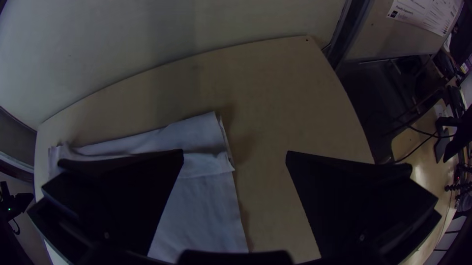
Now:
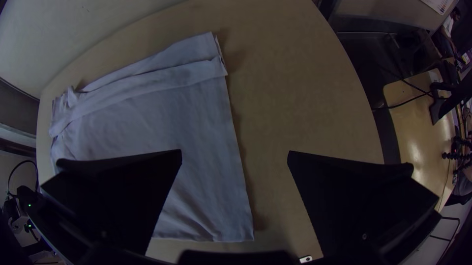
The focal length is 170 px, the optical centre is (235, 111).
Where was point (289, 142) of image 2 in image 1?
[295, 232]
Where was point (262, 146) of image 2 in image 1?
[269, 238]
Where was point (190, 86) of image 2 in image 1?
[194, 177]
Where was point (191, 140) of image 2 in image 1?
[199, 231]
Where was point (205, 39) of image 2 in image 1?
[208, 122]
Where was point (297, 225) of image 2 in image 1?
out of view
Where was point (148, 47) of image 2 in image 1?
[145, 118]
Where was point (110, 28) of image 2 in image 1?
[104, 80]
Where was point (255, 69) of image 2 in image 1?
[265, 160]
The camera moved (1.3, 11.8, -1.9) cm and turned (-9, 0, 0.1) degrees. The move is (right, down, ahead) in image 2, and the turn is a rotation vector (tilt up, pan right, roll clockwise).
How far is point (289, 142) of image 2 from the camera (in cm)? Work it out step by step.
In image 1: (295, 232)
Lens distortion: too large to triangulate
Depth ≈ 26.9 cm
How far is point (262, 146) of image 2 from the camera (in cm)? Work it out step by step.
In image 1: (269, 238)
Lens distortion: too large to triangulate
Depth ≈ 27.0 cm
